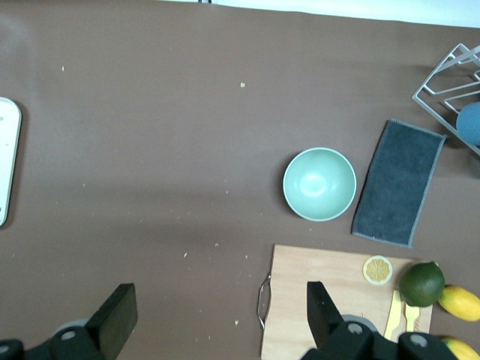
the wooden cutting board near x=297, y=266 side relative to gripper (left/right):
Right
the wooden cutting board forward separation from fingertips along the tool axis:
0.385m
